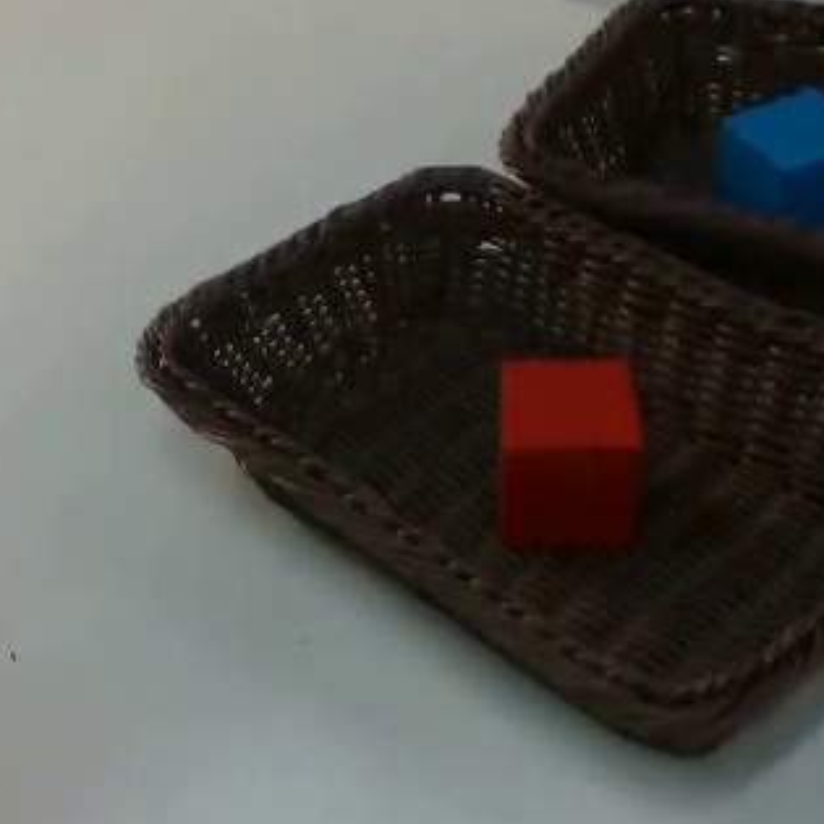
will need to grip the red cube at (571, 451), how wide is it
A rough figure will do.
5 centimetres

